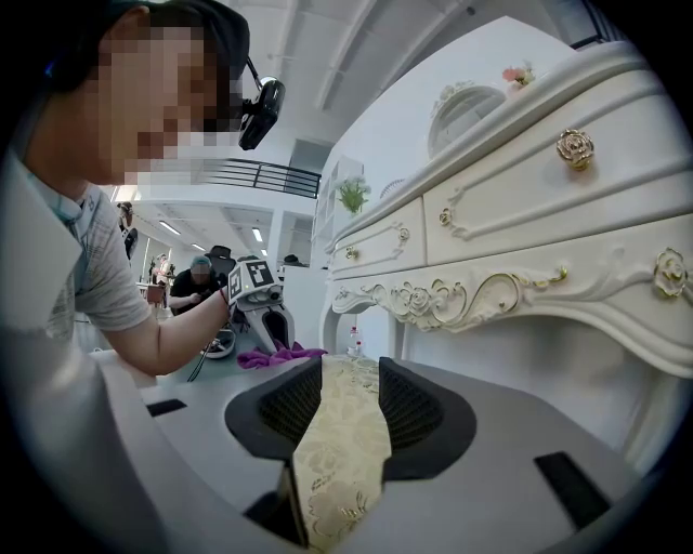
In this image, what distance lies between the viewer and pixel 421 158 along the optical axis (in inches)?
28.73

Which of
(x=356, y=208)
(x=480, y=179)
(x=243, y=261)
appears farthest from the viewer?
(x=356, y=208)

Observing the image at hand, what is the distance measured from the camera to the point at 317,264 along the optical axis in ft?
6.605

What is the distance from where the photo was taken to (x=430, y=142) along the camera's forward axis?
654mm

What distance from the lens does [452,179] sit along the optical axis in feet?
0.597

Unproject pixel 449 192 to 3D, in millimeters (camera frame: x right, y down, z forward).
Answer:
(134, -116, 187)

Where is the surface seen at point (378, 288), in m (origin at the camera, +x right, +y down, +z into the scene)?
(0.054, 0.022, 0.315)

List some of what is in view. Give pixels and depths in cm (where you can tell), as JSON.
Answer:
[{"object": "floral cushion", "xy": [341, 432]}, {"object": "cloth", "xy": [279, 355], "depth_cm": 24.5}]

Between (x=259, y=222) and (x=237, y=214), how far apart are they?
1.948 feet

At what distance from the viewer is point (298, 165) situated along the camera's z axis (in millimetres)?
3680

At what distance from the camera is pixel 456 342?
541 millimetres

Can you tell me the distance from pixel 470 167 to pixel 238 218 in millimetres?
4789

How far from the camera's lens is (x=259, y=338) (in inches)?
10.08

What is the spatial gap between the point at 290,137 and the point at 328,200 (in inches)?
155.21

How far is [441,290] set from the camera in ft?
0.614

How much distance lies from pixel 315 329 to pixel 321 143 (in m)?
5.093

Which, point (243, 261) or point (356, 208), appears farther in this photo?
point (356, 208)

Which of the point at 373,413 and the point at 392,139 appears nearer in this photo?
the point at 373,413
